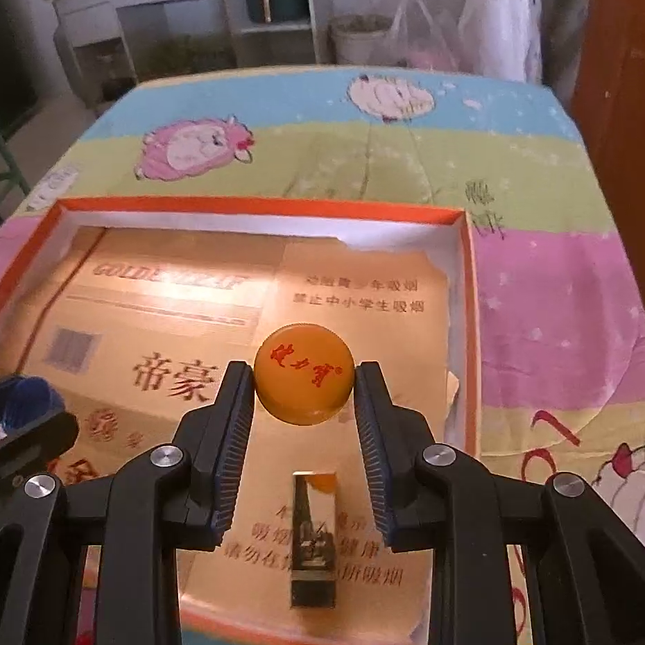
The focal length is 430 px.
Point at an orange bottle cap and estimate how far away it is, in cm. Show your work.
Pixel: (305, 375)
Edges: (304, 323), (304, 426)
Size in the image = 426 - 323 = 103 px
True size ~ 3.0 cm
Depth = focal length * true size / size in the image = 430 * 3.0 / 103 = 12.5 cm
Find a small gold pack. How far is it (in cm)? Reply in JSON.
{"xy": [313, 544], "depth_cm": 14.1}
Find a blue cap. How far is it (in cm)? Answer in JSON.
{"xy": [35, 399], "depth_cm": 14.6}
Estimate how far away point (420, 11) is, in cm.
100.7
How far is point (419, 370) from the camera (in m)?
0.204
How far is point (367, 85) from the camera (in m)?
0.427
